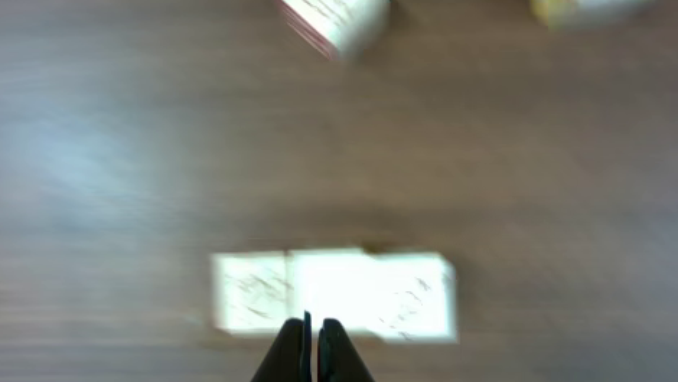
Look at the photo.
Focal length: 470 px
**Question:** Range to the spot at pixel column 189, row 267 (m)? Tell me briefly.
**Answer:** Roughly 0.221 m from the viewpoint.

**Question:** Camera distance of the spot at pixel column 483, row 191 (m)? Tell me briefly.
**Answer:** Maybe 0.217 m.

**Question:** camera to the spot at pixel column 217, row 348 distance pls
(in m) Answer in a sentence.
**Answer:** It's 0.219 m away.

**Question:** how about the spot at pixel column 470, row 45, is it farther than 0.29 m from the camera
**Answer:** No.

**Question:** How far from the camera would you say the spot at pixel column 269, row 124 is (m)? Tell me briefly.
**Answer:** Around 0.221 m.

**Question:** how far away is the spot at pixel column 527, row 313 from the camera in this shot
(in m) Tell me briefly.
**Answer:** Depth: 0.215 m.

